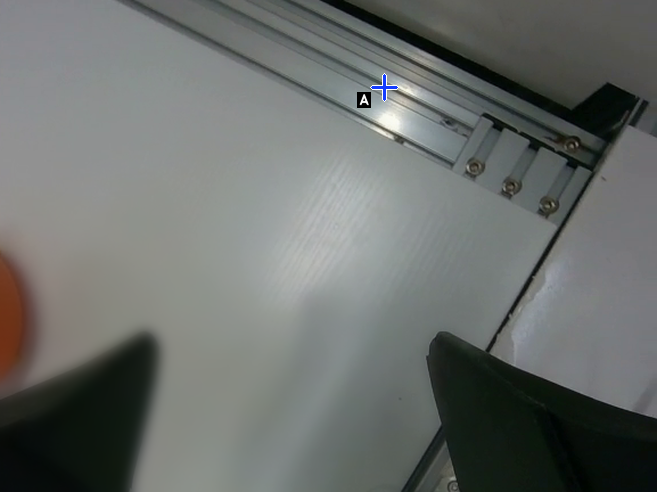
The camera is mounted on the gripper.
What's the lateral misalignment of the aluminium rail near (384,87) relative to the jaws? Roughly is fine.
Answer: 0.07 m right
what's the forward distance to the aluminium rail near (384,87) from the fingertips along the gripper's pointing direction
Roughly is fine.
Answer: ~0.24 m
